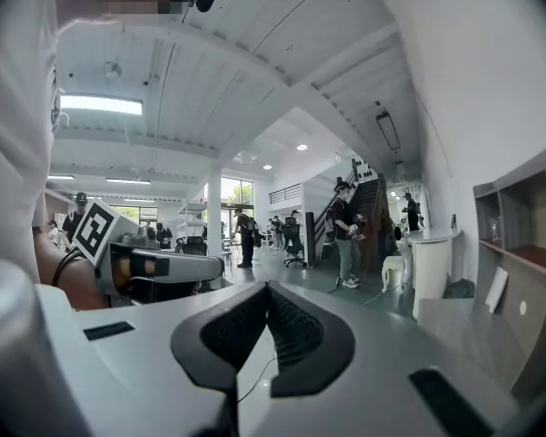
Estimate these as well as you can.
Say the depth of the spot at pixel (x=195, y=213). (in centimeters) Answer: The spot at pixel (x=195, y=213) appears at a camera distance of 378.9 cm.
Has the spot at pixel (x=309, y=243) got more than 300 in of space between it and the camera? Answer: No
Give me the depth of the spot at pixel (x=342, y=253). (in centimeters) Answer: From the lens, the spot at pixel (x=342, y=253) is about 212.1 cm away.
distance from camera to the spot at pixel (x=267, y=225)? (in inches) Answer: From the viewpoint of this photo, the spot at pixel (x=267, y=225) is 182.3 in away.
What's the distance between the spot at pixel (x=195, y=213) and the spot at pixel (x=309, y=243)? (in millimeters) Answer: The real-world distance between the spot at pixel (x=195, y=213) and the spot at pixel (x=309, y=243) is approximately 3045 mm.
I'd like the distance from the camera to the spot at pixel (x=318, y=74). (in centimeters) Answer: The distance from the camera to the spot at pixel (x=318, y=74) is 116.2 cm.
